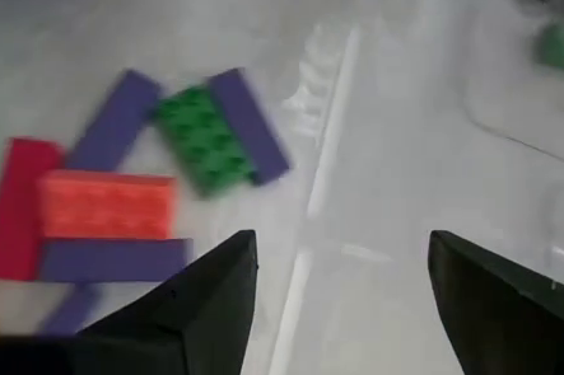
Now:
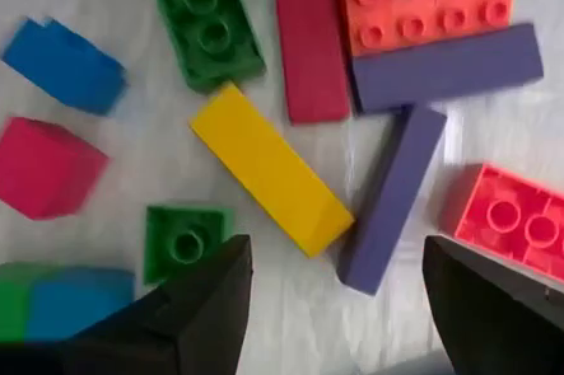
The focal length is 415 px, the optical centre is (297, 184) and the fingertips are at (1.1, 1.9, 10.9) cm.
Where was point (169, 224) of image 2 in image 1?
out of view
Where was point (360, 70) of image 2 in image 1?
[50, 248]
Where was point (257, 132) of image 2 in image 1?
out of view
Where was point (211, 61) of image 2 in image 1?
out of view
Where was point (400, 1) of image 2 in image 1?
[84, 208]
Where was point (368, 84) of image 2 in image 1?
[52, 260]
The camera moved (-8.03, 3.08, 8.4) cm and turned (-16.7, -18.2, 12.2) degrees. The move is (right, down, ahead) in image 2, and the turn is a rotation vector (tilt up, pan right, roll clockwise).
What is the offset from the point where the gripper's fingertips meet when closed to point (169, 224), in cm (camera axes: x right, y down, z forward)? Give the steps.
In image 1: out of view, so can't triangulate
Depth ~ 16.5 cm
Right of the camera = (x - centre x) * depth / focal length = (169 - 297) * 16.5 / 415 = -5.1 cm
Down from the camera = (y - centre y) * depth / focal length = (224 - 184) * 16.5 / 415 = 1.6 cm
From the fingertips = (right, down, depth) - fingertips = (-5.1, 1.6, 16.5) - (1.1, 1.9, 10.9) = (-6.2, -0.3, 5.6) cm
Between the fingers? no
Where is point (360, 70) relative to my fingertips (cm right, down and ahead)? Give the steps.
In image 1: (50, 248)
Lens distortion: small
Corrected for the turn = (50, 248) rotated by (16.7, 18.2, -12.2) degrees = (211, 157)
Disparity in x = 211 - 360 = -149 px
Pixels from centre = 211 - 297 = -86 px
Depth = (focal length * move right - pixels from centre * move ahead) / disparity = (415 * (-8.03) - (-86) * 8.4) / (-149) = (-3332.45 - (-722.4)) / (-149) = -2610.05 / (-149) = 17.5 cm
Right of the camera = (x - centre x) * depth / focal length = (360 - 297) * 17.5 / 415 = 2.7 cm
Down from the camera = (y - centre y) * depth / focal length = (70 - 184) * 17.5 / 415 = -4.8 cm
From the fingertips = (right, down, depth) - fingertips = (2.7, -4.8, 17.5) - (1.1, 1.9, 10.9) = (1.6, -6.7, 6.6) cm
Between the fingers? no
